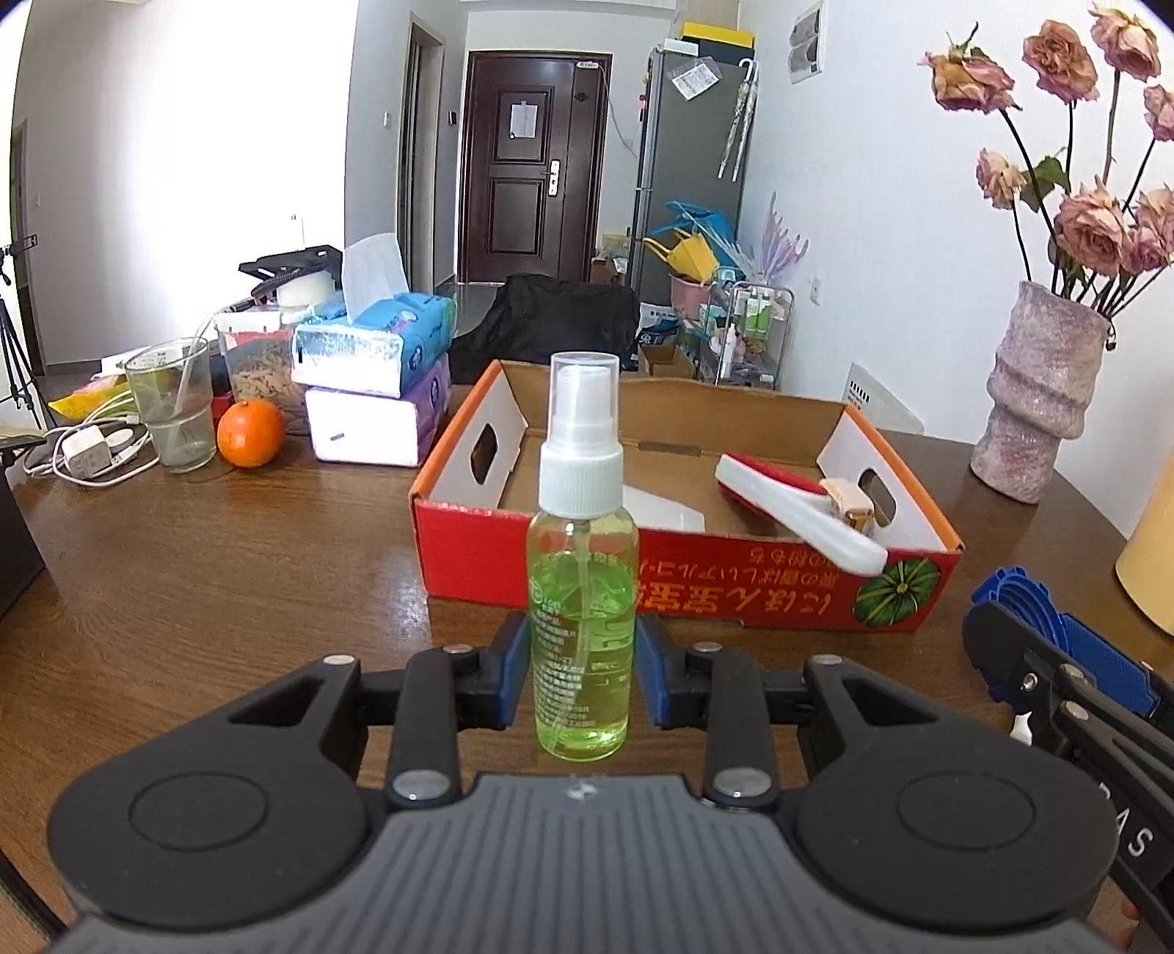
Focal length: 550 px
Set the gripper width for the green bottle at column 580, row 544: how wide is it (inches)? Number only. 1.1
The red cardboard box at column 723, row 588 or the pink vase at column 1041, row 382: which one is farther away from the camera? pink vase
